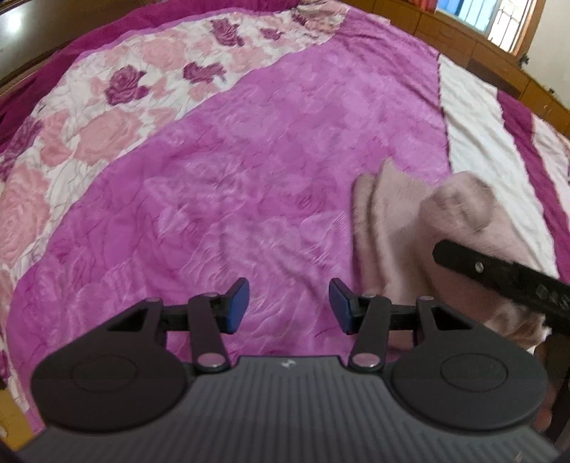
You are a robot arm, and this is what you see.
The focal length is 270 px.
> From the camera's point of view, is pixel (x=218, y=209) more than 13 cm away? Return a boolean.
true
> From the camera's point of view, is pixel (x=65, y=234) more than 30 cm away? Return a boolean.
false
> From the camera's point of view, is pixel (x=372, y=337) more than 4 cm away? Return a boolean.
true
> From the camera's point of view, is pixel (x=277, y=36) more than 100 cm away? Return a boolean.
false
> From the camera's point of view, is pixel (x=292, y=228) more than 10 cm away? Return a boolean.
true
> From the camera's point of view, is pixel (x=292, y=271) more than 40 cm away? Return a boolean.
false
